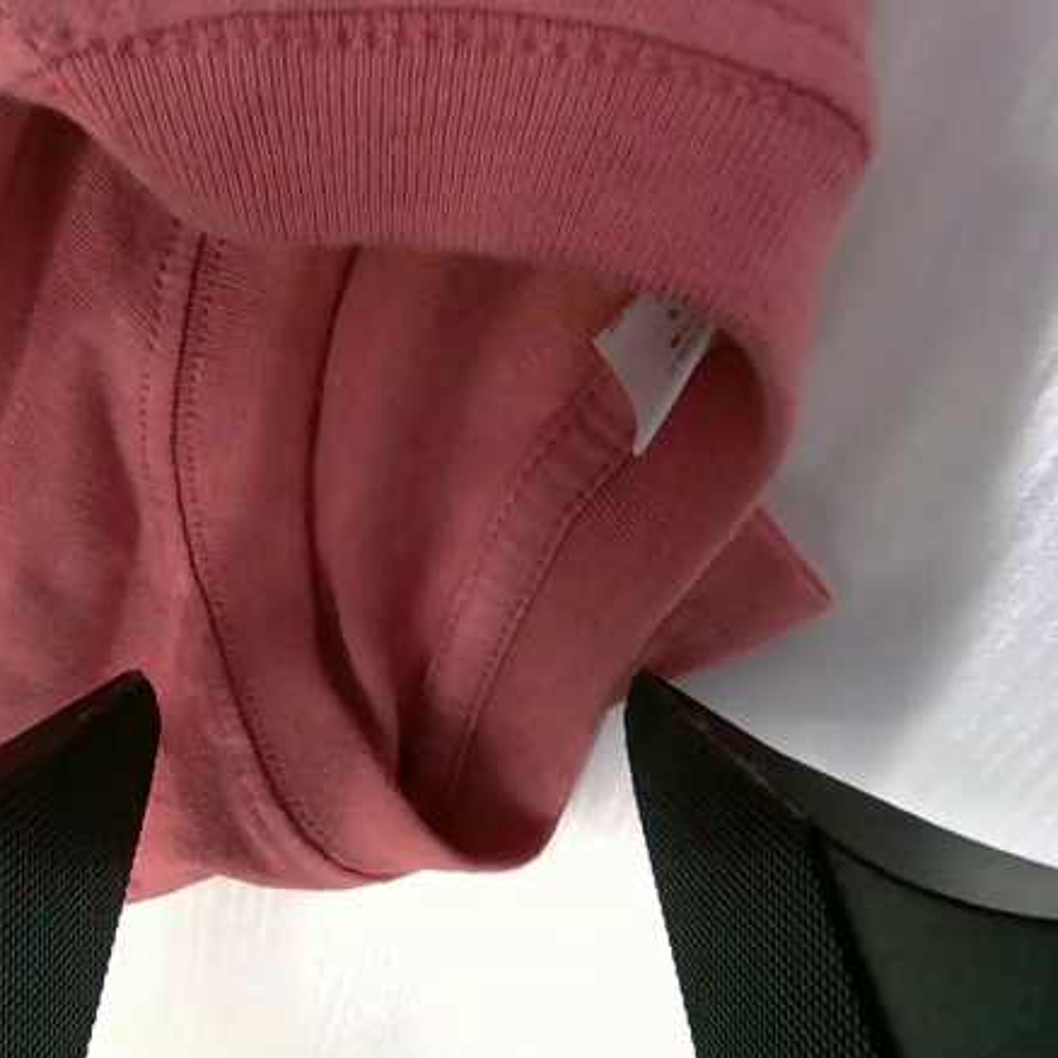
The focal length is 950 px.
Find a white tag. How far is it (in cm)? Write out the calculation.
Pixel: (655, 344)
Edges: (594, 340), (679, 391)
Size in the image = √((679 − 594)² + (391 − 340)²) = 99 px
True size ≈ 1.1 cm
Depth = focal length × true size / size in the image = 950 × 1.1 / 99 = 10.6 cm
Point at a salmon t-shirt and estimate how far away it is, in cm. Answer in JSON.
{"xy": [88, 339], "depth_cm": 12.0}
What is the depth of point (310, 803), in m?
0.148
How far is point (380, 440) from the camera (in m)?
0.126
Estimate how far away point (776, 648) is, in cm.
13.7
